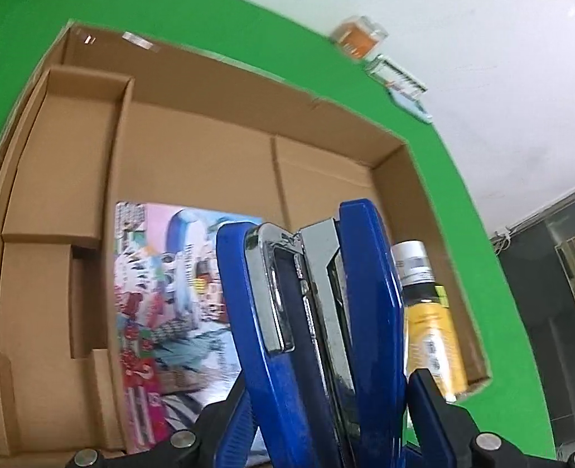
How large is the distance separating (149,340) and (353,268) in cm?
15.4

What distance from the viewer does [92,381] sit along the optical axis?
150 mm

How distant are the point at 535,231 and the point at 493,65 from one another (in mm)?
1720

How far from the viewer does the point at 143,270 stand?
21.9 cm

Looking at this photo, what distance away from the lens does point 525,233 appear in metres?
2.111

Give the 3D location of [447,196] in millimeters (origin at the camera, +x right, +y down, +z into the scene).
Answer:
(340, -89, 683)

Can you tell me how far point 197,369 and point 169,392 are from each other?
26mm

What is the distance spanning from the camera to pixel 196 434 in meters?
0.078

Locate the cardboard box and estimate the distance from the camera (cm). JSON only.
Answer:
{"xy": [199, 141], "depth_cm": 34.6}

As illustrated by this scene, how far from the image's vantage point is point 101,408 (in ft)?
0.455

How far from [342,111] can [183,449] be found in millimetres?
402

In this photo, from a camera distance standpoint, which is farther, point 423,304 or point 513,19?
point 513,19

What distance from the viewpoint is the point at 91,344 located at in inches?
6.81

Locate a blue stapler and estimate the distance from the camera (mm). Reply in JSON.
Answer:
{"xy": [328, 343], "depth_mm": 111}

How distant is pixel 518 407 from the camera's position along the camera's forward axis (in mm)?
444

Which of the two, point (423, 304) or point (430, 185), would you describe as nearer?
point (423, 304)

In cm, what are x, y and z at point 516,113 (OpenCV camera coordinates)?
(88.2, -51.8, 109.3)

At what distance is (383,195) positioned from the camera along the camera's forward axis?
47.5 cm

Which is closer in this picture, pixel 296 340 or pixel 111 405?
pixel 296 340
